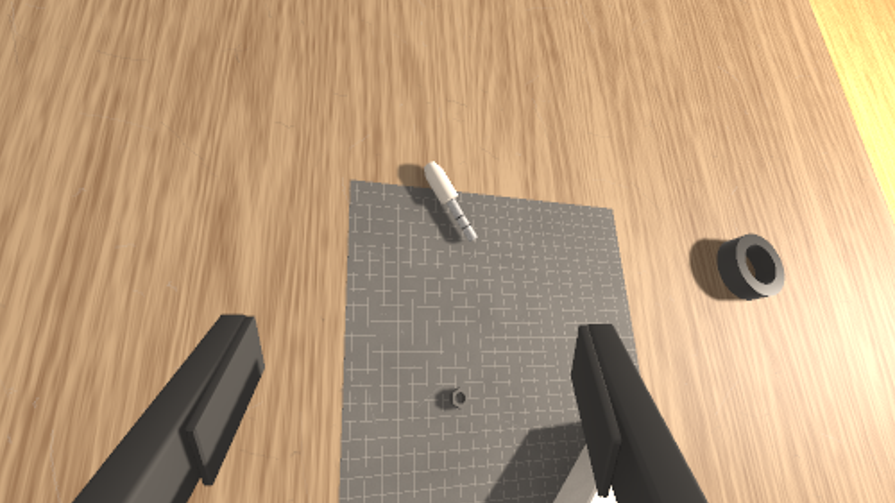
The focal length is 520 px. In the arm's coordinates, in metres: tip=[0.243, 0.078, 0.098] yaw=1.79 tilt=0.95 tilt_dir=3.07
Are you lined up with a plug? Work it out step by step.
Plug: at (448, 196)
Going straight down, the gripper lands at: (324, 378)
Gap right in the image ≈ 0.063 m
Gap up in the image ≈ 0.112 m
Image right, in the arm's axes = (cos(yaw), sin(yaw)) = (cos(1.79), sin(1.79)) = (-0.217, 0.976)
Image up, in the arm's axes = (-sin(yaw), cos(yaw)) = (-0.976, -0.217)
Move = gap right × image right + gap up × image up = 0.063 × (-0.217, 0.976) + 0.112 × (-0.976, -0.217) = (-0.123, 0.037) m
New position = tip + move = (0.243, 0.078) + (-0.123, 0.037) = (0.120, 0.115) m
Length of the move = √((-0.123)² + 0.037²) = 0.128 m
Lined up (within 0.02 m)? 0.128 ≥ 0.02, so no
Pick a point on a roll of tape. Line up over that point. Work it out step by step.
Roll of tape: at (759, 262)
Going straight down, the gripper lands at: (324, 378)
Gap right in the image ≈ 0.339 m
Gap up in the image ≈ 0.104 m
Image right, in the arm's axes = (cos(yaw), sin(yaw)) = (cos(1.79), sin(1.79)) = (-0.217, 0.976)
Image up, in the arm's axes = (-sin(yaw), cos(yaw)) = (-0.976, -0.217)
Move = gap right × image right + gap up × image up = 0.339 × (-0.217, 0.976) + 0.104 × (-0.976, -0.217) = (-0.175, 0.308) m
New position = tip + move = (0.243, 0.078) + (-0.175, 0.308) = (0.068, 0.386) m
Length of the move = √((-0.175)² + 0.308²) = 0.354 m
Lined up to begin with (within 0.02 m)? 0.354 ≥ 0.02, so no
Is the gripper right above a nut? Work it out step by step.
Nut: at (464, 398)
Going straight down, the gripper lands at: (324, 378)
Gap right in the image ≈ 0.079 m
Gap up in the image ≈ -0.007 m
Image right, in the arm's axes = (cos(yaw), sin(yaw)) = (cos(1.79), sin(1.79)) = (-0.217, 0.976)
Image up, in the arm's axes = (-sin(yaw), cos(yaw)) = (-0.976, -0.217)
Move = gap right × image right + gap up × image up = 0.079 × (-0.217, 0.976) + (-0.007) × (-0.976, -0.217) = (-0.010, 0.079) m
New position = tip + move = (0.243, 0.078) + (-0.010, 0.079) = (0.233, 0.157) m
Length of the move = √((-0.010)² + 0.079²) = 0.080 m
Lined up (within 0.02 m)? 0.080 ≥ 0.02, so no
